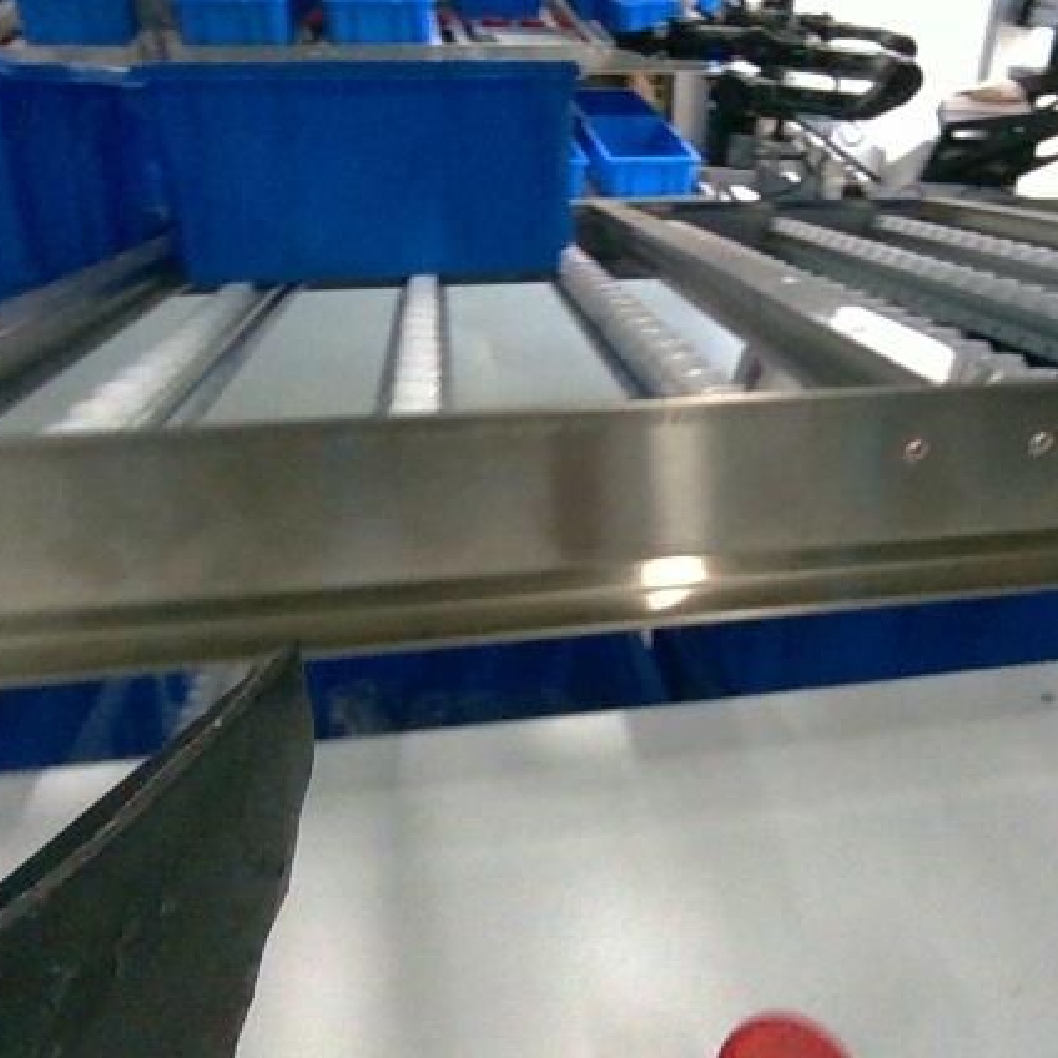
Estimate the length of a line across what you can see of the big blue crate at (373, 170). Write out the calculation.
Real span ≈ 30.4 cm
Opposite edges: (170, 174), (566, 168)
Apparent span = sqrt((566 - 170)^2 + (174 - 168)^2) = 396 px
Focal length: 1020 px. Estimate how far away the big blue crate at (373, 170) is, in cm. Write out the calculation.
Depth = focal length * real span / apparent span = 1020 * 30.4 / 396 = 78.3 cm
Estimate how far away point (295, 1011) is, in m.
0.348
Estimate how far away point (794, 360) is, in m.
0.575
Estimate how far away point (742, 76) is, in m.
1.453
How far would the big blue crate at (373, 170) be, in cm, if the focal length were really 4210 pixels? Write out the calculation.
Depth = focal length * real span / apparent span = 4210 * 30.4 / 396 = 323.2 cm
